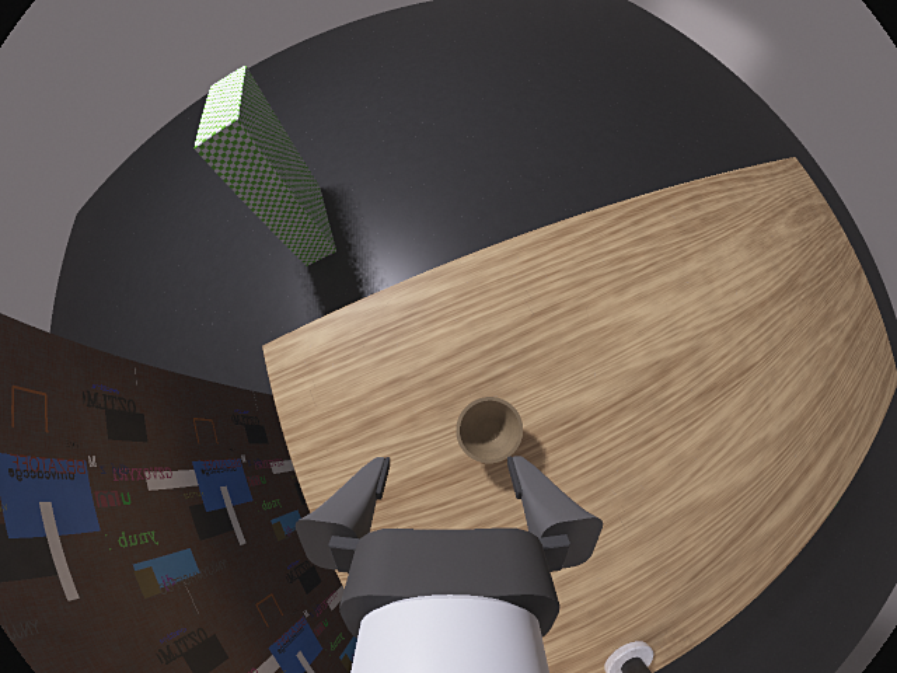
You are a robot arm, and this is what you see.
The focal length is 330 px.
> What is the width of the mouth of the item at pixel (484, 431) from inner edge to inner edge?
approx. 7.9 centimeters
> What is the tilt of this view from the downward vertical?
approx. 16 deg
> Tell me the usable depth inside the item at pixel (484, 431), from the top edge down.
approx. 4.0 centimeters
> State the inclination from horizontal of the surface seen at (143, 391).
approx. 90 deg
